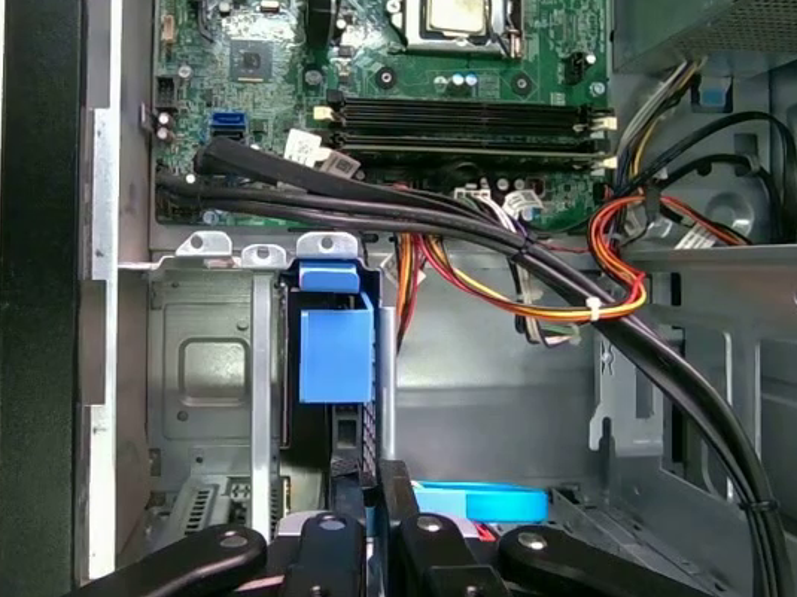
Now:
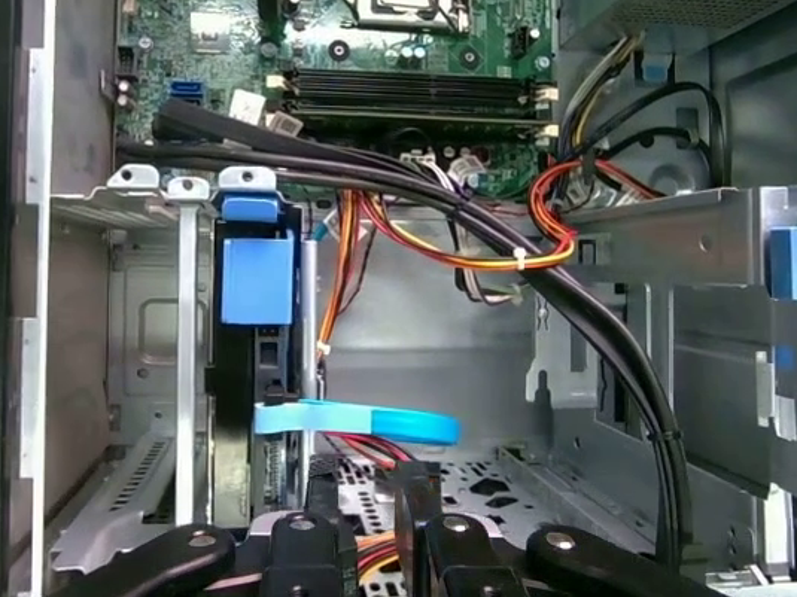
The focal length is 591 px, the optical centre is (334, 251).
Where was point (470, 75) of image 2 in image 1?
[522, 102]
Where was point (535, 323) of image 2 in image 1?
[598, 367]
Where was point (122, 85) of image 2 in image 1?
[163, 118]
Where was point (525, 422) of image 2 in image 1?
[575, 459]
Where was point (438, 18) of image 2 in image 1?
[490, 43]
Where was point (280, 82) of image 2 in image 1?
[328, 114]
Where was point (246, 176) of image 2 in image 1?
[325, 242]
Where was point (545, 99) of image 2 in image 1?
[603, 127]
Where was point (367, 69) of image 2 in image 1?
[415, 97]
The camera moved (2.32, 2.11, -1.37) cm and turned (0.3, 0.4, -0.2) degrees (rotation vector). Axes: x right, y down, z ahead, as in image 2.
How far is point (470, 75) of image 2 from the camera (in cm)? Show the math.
Match in image 1: (522, 102)
Lens distortion: small
Without the rotation = (522, 102) rotated by (-0.3, -0.4, 0.2) degrees = (518, 106)
Parallax in x = 518 - 470 = 48 px
Pixels from centre = 518 - 334 = 184 px
Depth = (focal length × move right - pixels from centre × move ahead) / parallax = (591 × 2.32 - 184 × (-1.37)) / 48 = (1371.12 - (-252.08)) / 48 = 1623.2 / 48 = 33.8 cm
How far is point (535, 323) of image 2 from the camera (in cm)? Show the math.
Match in image 1: (598, 367)
Lens distortion: small
Without the rotation = (598, 367) rotated by (-0.3, -0.4, 0.2) degrees = (593, 371)
Parallax in x = 593 - 535 = 58 px
Pixels from centre = 593 - 334 = 259 px
Depth = (focal length × move right - pixels from centre × move ahead) / parallax = (591 × 2.32 - 259 × (-1.37)) / 58 = (1371.12 - (-354.83)) / 58 = 1725.95 / 58 = 29.8 cm
